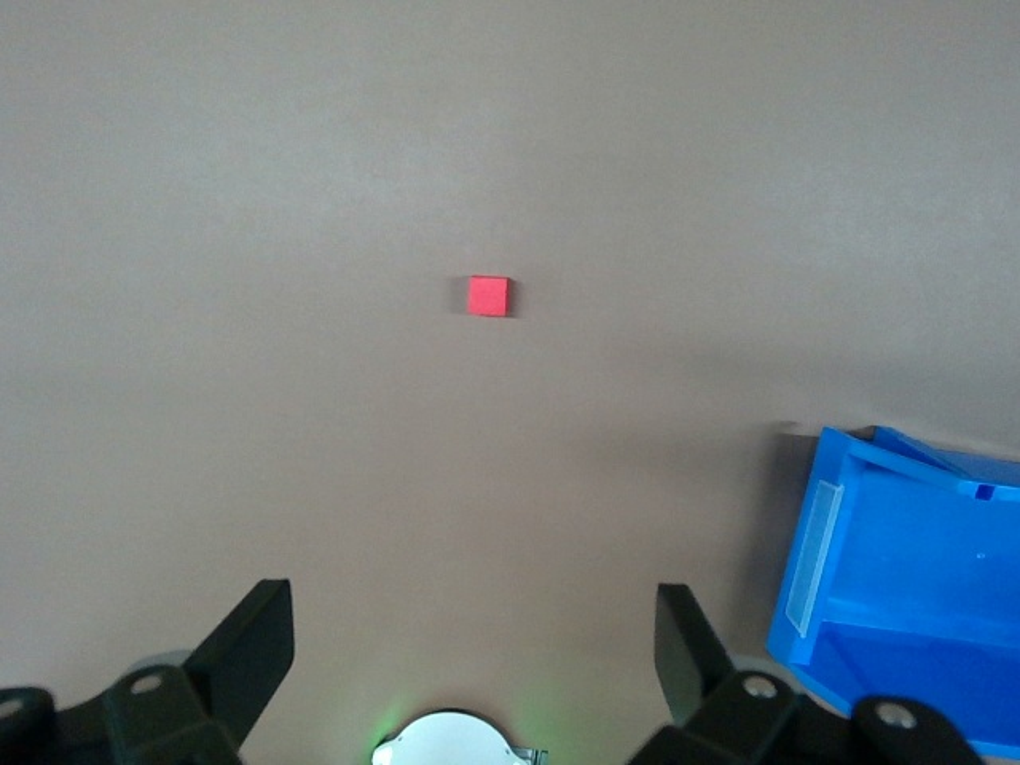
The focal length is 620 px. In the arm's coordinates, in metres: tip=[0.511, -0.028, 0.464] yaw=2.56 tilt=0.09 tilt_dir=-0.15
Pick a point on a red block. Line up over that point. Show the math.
Red block: pixel (486, 290)
Where the gripper would land: (542, 395)
Error right in the picture ≈ -0.050 m
Error up in the picture ≈ 0.101 m
Picture right, in the arm's axes = (cos(yaw), sin(yaw)) = (cos(2.56), sin(2.56)) = (-0.836, 0.549)
Picture up, in the arm's axes = (-sin(yaw), cos(yaw)) = (-0.549, -0.836)
Move = error right × picture right + error up × picture up = -0.050 × (-0.836, 0.549) + 0.101 × (-0.549, -0.836) = (-0.014, -0.112) m
Target = tip + move = (0.511, -0.028) + (-0.014, -0.112) = (0.497, -0.140) m
Distance to move = √((-0.014)² + (-0.112)²) = 0.113 m
Lined up before the move (within 0.02 m)? 0.113 ≥ 0.02, so no
